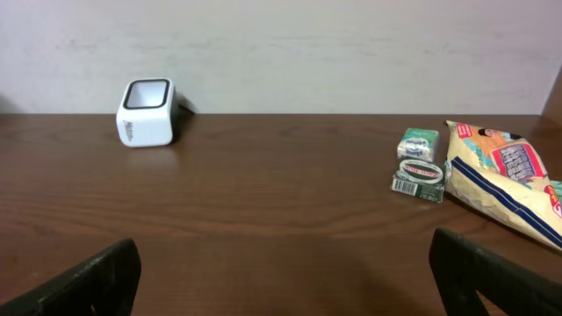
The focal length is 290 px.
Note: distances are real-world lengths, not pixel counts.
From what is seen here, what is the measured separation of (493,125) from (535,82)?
0.123 metres

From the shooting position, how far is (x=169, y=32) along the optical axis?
1.729ft

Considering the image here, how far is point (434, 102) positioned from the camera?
589 millimetres

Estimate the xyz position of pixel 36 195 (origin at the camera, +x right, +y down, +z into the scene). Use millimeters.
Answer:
(-328, 52, 382)

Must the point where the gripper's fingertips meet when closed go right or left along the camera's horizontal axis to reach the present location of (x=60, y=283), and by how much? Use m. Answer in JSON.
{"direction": "left", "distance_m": 0.052}

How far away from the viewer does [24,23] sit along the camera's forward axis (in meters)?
0.526

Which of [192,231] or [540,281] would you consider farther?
[192,231]

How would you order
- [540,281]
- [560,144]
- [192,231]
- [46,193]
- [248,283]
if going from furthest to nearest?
[560,144], [46,193], [192,231], [248,283], [540,281]

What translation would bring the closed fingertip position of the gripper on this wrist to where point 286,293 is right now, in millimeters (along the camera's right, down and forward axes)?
(8, 92, 168)

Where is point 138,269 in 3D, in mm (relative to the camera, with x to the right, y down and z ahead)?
(-46, 37, 93)

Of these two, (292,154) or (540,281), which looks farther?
(292,154)

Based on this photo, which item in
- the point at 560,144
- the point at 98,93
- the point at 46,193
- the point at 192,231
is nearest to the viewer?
the point at 192,231

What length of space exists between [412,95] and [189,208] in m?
0.486

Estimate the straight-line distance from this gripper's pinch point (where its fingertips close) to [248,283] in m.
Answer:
0.198

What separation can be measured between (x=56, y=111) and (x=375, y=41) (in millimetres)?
684

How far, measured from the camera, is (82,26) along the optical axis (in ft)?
1.725

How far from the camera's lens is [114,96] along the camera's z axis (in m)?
0.595

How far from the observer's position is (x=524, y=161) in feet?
1.187

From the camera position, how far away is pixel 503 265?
0.220 feet

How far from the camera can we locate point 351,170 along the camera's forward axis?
43.1 cm

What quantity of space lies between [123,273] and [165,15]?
54.2 cm

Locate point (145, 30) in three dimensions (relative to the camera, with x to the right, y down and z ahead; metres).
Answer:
(-0.248, -0.236, 0.526)

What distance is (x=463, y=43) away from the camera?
1.735 feet

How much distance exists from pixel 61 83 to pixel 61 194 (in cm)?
32.5

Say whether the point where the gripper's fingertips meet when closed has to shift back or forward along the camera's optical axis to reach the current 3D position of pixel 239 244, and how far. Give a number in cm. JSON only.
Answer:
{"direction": "forward", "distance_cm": 21.6}

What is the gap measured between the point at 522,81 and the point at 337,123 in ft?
1.235
